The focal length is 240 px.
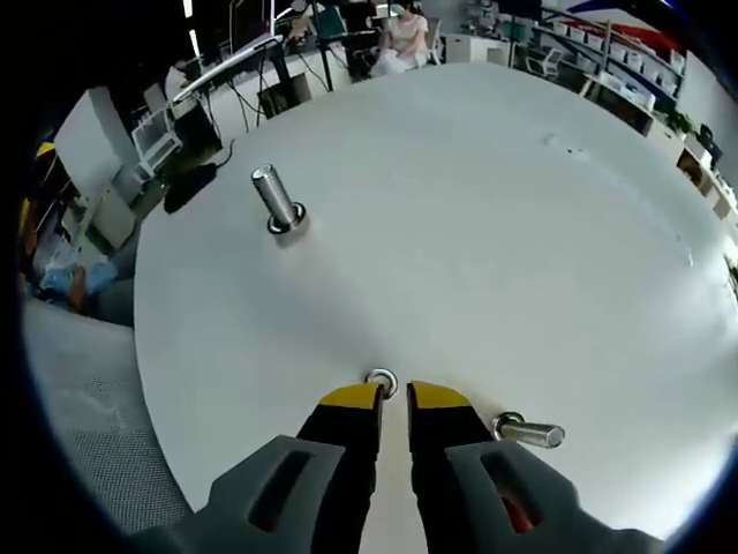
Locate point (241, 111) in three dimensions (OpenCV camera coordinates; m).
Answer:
(-1.098, -1.208, 1.256)

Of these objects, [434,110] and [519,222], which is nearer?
[519,222]

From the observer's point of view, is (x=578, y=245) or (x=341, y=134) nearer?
(x=578, y=245)

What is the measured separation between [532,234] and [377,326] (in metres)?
0.142

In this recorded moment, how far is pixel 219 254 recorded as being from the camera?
0.197m

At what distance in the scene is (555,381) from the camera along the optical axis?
4.55 inches

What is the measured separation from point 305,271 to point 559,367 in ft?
0.627

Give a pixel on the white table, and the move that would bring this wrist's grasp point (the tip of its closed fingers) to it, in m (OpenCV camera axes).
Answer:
[484,231], offset (0.063, -0.089, 0.051)

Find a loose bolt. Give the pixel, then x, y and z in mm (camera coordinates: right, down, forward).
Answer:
(531, 434), at (56, 64, 69)

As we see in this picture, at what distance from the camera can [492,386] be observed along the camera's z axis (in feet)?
0.399

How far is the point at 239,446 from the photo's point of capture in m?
0.109

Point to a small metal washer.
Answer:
[381, 381]

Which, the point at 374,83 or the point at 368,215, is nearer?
the point at 368,215

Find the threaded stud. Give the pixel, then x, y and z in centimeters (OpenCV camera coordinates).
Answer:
[275,194], at (-8.2, -5.7, 15.4)

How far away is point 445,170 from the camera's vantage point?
222 mm

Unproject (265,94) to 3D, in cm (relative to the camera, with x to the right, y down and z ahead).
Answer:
(-96.0, -139.7, 132.1)

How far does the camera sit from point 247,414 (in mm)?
121

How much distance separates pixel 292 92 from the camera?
1.824 ft

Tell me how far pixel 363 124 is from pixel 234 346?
1.035 ft

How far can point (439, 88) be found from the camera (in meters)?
0.380

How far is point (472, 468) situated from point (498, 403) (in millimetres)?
88
